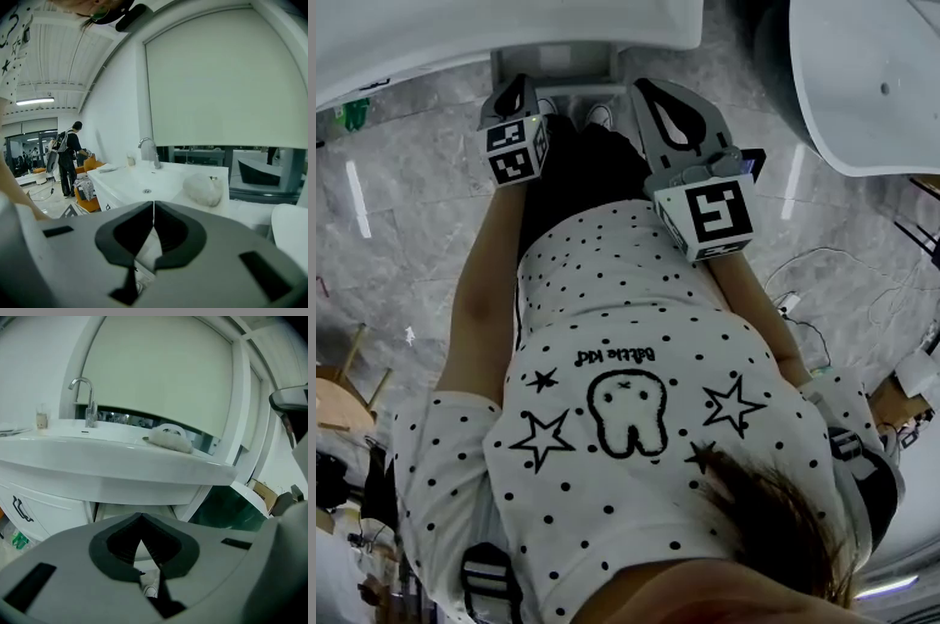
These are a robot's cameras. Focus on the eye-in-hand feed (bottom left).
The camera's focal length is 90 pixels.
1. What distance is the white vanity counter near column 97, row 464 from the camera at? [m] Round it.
Approx. 0.10 m.
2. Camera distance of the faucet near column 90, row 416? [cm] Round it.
Approx. 34 cm.
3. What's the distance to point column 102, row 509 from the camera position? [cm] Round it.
Approx. 24 cm.
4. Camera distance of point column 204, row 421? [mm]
Approx. 786 mm.
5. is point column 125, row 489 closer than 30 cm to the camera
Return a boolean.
True
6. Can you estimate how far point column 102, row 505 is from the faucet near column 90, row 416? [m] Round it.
Approx. 0.42 m.
